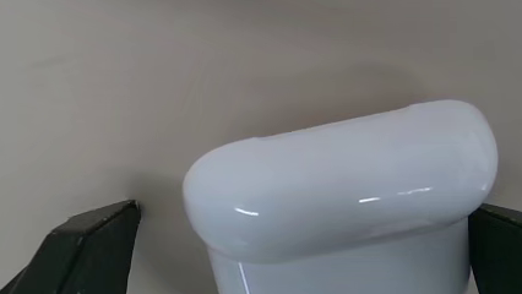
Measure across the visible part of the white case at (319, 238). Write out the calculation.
Physical size ≈ 4.7 cm
Edge pixels: (210, 261), (478, 206)
Size in pixels = √((478 − 210)² + (261 − 206)²) = 274 px
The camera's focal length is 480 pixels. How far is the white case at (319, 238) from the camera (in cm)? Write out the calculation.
Depth = focal length × physical size ÷ size in pixels = 480 × 4.7 ÷ 274 = 8.2 cm
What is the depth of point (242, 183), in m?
0.077
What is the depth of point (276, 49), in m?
0.092
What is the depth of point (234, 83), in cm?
9.4
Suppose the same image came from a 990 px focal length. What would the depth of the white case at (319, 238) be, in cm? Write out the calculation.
Depth = focal length × physical size ÷ size in pixels = 990 × 4.7 ÷ 274 = 17.0 cm
